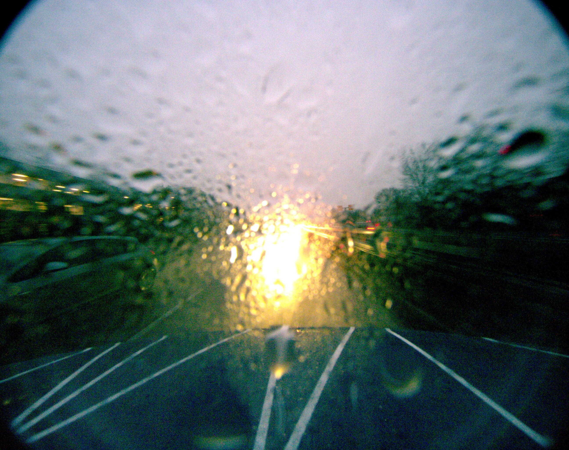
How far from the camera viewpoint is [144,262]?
4.97 metres

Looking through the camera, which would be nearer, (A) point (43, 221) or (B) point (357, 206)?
(A) point (43, 221)

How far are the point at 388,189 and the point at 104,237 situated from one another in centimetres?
7119

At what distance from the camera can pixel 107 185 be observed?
84.9 ft

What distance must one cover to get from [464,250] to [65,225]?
27.3 metres

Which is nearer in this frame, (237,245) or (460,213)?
(237,245)

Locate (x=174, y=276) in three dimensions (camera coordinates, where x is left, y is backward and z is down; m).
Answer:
(3.57, -6.40, 1.56)

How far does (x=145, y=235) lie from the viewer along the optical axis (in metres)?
26.4

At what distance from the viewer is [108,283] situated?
12.8 feet

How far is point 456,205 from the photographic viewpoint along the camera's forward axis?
96.1ft

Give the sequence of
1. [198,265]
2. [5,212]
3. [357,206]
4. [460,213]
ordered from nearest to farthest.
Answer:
[198,265]
[5,212]
[460,213]
[357,206]

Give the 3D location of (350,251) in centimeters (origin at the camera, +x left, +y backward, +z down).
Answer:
(-358, -1094, 132)

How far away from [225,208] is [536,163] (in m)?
66.7

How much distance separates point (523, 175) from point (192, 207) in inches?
1984

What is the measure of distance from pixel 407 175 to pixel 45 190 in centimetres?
4733

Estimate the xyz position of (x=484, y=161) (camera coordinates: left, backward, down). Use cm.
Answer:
(-2320, -2335, -765)

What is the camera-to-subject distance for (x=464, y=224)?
23462 millimetres

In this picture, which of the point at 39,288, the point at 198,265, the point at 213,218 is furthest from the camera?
the point at 213,218

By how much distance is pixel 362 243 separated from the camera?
31.0ft

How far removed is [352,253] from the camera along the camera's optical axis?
10.4m

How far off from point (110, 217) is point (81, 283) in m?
25.1

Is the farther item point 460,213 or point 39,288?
point 460,213

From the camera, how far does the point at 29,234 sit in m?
15.6
